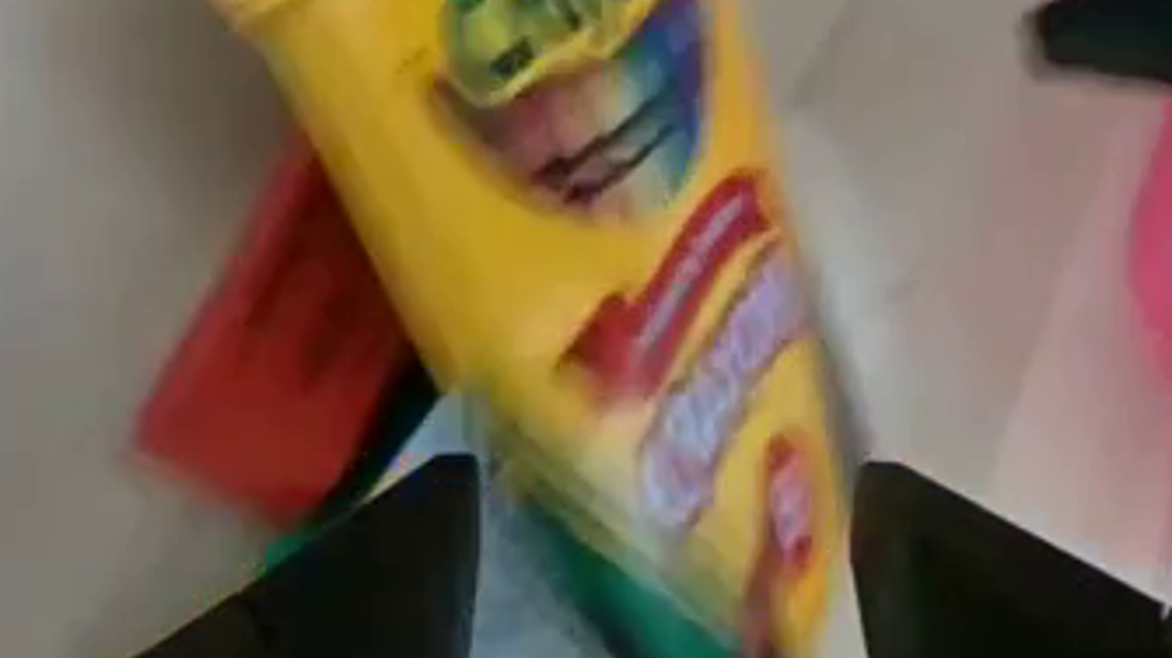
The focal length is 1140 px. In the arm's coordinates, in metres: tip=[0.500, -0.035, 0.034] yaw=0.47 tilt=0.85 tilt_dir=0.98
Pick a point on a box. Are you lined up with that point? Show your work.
Box: at (599, 334)
Where the gripper would land, going straight down: (637, 503)
Offset right in the picture ≈ -0.003 m
Offset up in the picture ≈ 0.017 m
Picture right, in the arm's axes = (cos(yaw), sin(yaw)) = (cos(0.47), sin(0.47)) = (0.892, 0.453)
Picture up, in the arm's axes = (-sin(yaw), cos(yaw)) = (-0.453, 0.892)
Move = offset right * picture right + offset up * picture up = -0.003 * (0.892, 0.453) + 0.017 * (-0.453, 0.892) = (-0.010, 0.014) m
Target = tip + move = (0.500, -0.035) + (-0.010, 0.014) = (0.490, -0.021) m
Length of the move = sqrt((-0.010)^2 + 0.014^2) = 0.017 m
Lined up (within 0.02 m)? 0.017 < 0.02, so yes
